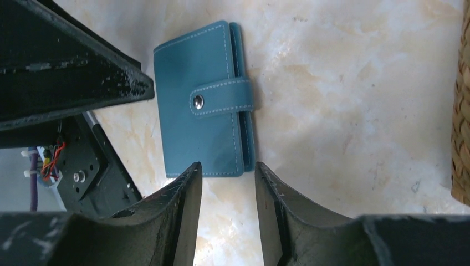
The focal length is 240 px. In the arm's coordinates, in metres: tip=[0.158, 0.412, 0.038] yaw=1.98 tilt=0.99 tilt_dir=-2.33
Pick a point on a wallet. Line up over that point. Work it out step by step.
Wallet: at (204, 93)
Spot straight below the gripper: (236, 166)
Offset right in the image ≈ -0.020 m
Offset up in the image ≈ 0.048 m
Image right, in the arm's axes = (cos(yaw), sin(yaw)) = (cos(1.98), sin(1.98)) = (-0.398, 0.917)
Image up, in the arm's axes = (-sin(yaw), cos(yaw)) = (-0.917, -0.398)
Move = offset right · image right + offset up · image up = -0.020 · (-0.398, 0.917) + 0.048 · (-0.917, -0.398) = (-0.036, -0.037) m
New position = tip + move = (0.158, 0.412) + (-0.036, -0.037) = (0.122, 0.375) m
Distance to move = √((-0.036)² + (-0.037)²) = 0.052 m
Lined up to begin with (within 0.02 m)? 0.052 ≥ 0.02, so no
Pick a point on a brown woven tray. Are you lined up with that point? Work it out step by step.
Brown woven tray: at (457, 160)
Spot straight below the gripper: (236, 166)
Offset right in the image ≈ 0.110 m
Offset up in the image ≈ 0.010 m
Image right, in the arm's axes = (cos(yaw), sin(yaw)) = (cos(1.98), sin(1.98)) = (-0.398, 0.917)
Image up, in the arm's axes = (-sin(yaw), cos(yaw)) = (-0.917, -0.398)
Move = offset right · image right + offset up · image up = 0.110 · (-0.398, 0.917) + 0.010 · (-0.917, -0.398) = (-0.053, 0.097) m
New position = tip + move = (0.158, 0.412) + (-0.053, 0.097) = (0.105, 0.509) m
Distance to move = √((-0.053)² + 0.097²) = 0.111 m
Lined up (within 0.02 m)? 0.111 ≥ 0.02, so no
